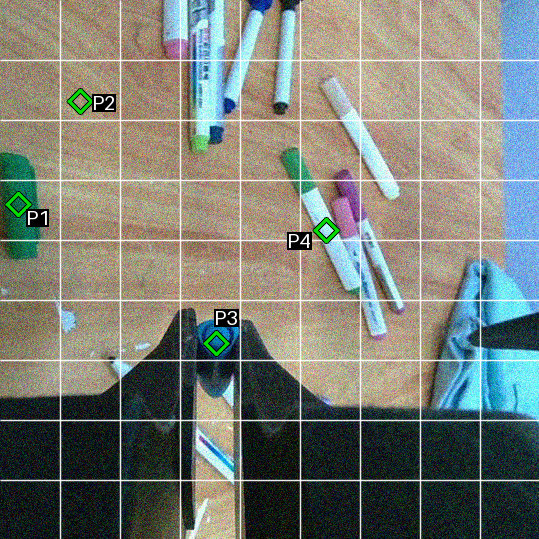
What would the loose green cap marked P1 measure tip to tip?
1.6 inches

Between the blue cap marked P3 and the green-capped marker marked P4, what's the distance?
8.1 inches

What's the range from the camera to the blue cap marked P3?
5.0 inches

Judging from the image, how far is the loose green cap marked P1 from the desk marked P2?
2.4 inches

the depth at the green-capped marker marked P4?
12.3 inches

